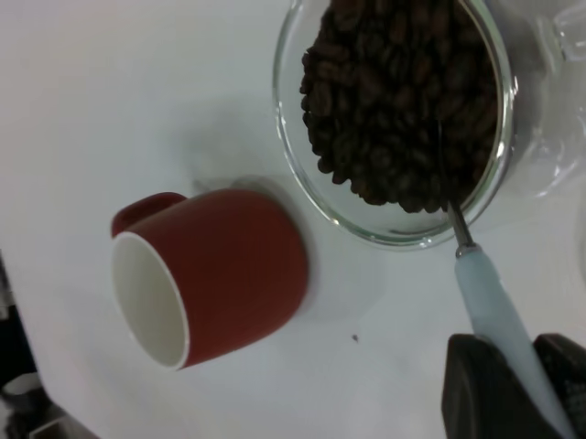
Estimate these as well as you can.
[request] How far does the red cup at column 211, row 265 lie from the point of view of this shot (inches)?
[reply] It's roughly 11 inches from the lens.
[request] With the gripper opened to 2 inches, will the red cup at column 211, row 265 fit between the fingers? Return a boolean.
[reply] false
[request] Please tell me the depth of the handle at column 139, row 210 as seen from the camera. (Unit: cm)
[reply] Around 35 centimeters.
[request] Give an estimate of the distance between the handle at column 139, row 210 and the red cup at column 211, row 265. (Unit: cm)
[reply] About 10 centimeters.
